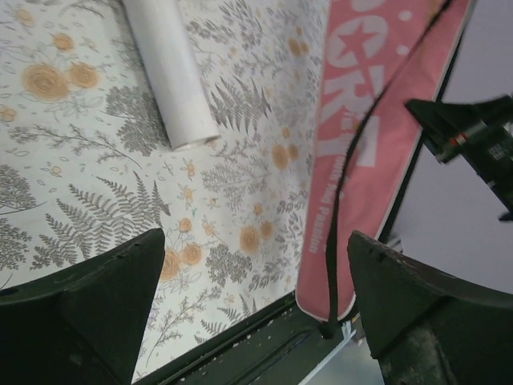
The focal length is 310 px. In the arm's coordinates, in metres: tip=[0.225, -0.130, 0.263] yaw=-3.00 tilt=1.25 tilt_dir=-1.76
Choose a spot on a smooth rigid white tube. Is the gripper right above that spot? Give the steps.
Smooth rigid white tube: pixel (159, 31)
Going straight down, the gripper lands at: (86, 254)
Error right in the image ~ 0.027 m
Error up in the image ~ 0.261 m
Image right, in the arm's axes = (cos(yaw), sin(yaw)) = (cos(-3.00), sin(-3.00)) = (-0.990, -0.141)
Image up, in the arm's axes = (-sin(yaw), cos(yaw)) = (0.141, -0.990)
Move = error right * image right + error up * image up = 0.027 * (-0.990, -0.141) + 0.261 * (0.141, -0.990) = (0.010, -0.262) m
New position = tip + move = (0.225, -0.130) + (0.010, -0.262) = (0.235, -0.392) m
Length of the move = sqrt(0.010**2 + (-0.262)**2) = 0.262 m
Lined up (within 0.02 m)? 0.262 >= 0.02, so no
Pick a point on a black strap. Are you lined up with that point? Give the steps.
Black strap: pixel (329, 328)
Going straight down, the gripper lands at: (86, 254)
Error right in the image ~ 0.299 m
Error up in the image ~ -0.091 m
Image right, in the arm's axes = (cos(yaw), sin(yaw)) = (cos(-3.00), sin(-3.00)) = (-0.990, -0.141)
Image up, in the arm's axes = (-sin(yaw), cos(yaw)) = (0.141, -0.990)
Move = error right * image right + error up * image up = 0.299 * (-0.990, -0.141) + (-0.091) * (0.141, -0.990) = (-0.309, 0.048) m
New position = tip + move = (0.225, -0.130) + (-0.309, 0.048) = (-0.084, -0.082) m
Length of the move = sqrt((-0.309)**2 + 0.048**2) = 0.313 m
Lined up (within 0.02 m)? 0.313 >= 0.02, so no
